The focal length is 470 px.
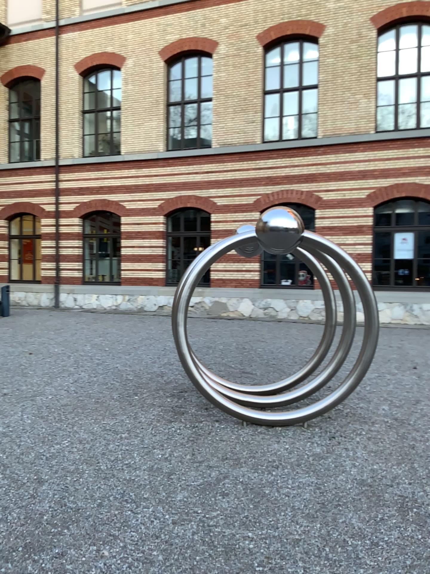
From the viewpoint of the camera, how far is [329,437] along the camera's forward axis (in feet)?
14.3

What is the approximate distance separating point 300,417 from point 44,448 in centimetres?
243

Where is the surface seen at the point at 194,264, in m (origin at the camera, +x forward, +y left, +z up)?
(4.86, 0.20, 0.17)

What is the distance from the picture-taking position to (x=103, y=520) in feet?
9.59

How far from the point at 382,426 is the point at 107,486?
271 centimetres

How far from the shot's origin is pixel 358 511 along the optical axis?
10.1 feet

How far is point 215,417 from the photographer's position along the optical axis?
4.89m

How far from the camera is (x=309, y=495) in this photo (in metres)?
3.28

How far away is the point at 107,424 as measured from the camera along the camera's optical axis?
4.61 metres

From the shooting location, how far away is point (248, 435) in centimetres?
442

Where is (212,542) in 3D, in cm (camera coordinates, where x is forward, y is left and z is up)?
(272, 1, -150)

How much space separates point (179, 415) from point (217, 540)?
223cm

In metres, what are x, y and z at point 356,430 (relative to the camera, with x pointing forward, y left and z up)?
(4.52, -1.35, -1.43)

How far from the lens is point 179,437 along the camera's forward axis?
4.32m

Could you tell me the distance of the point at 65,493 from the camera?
128 inches
